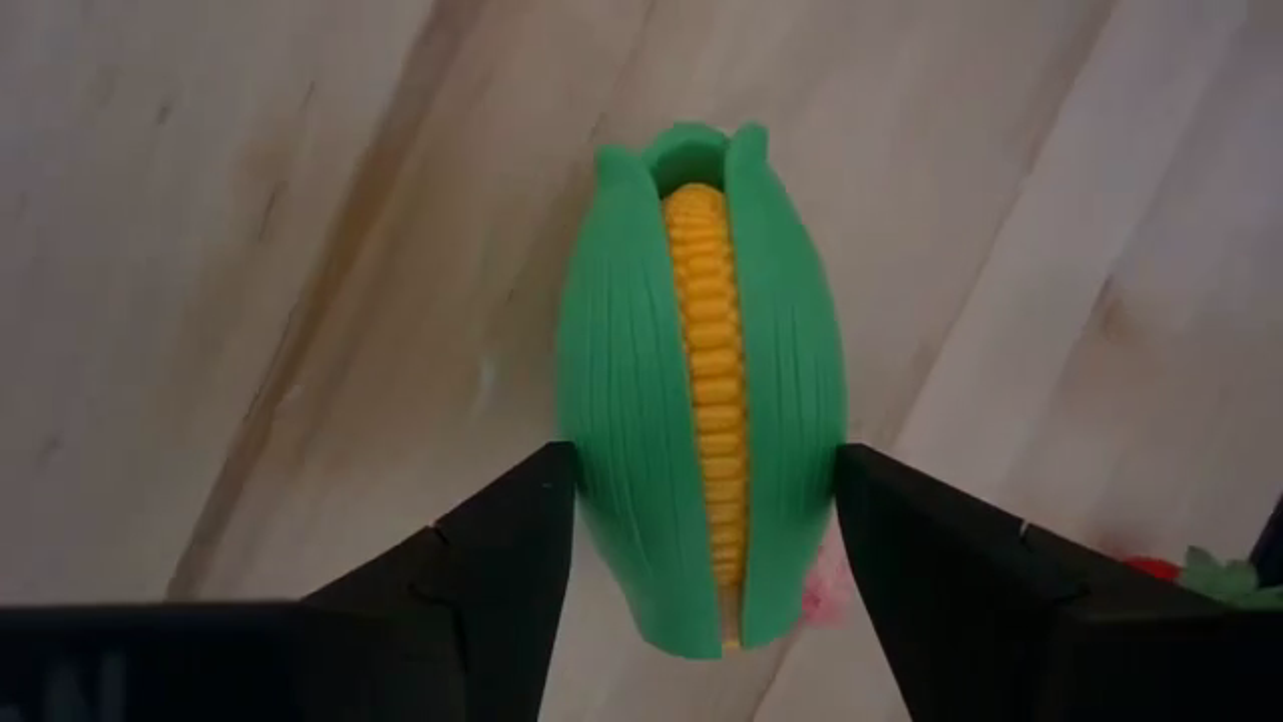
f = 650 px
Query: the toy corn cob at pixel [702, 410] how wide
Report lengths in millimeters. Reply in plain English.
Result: The width across the toy corn cob at pixel [702, 410] works out to 45 mm.
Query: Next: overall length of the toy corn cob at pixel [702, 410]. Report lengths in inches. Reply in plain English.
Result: At its longest, the toy corn cob at pixel [702, 410] measures roughly 3.5 in.
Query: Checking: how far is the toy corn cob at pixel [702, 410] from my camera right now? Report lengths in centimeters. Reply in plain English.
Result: Measured from the camera, the toy corn cob at pixel [702, 410] is 9.7 cm away.
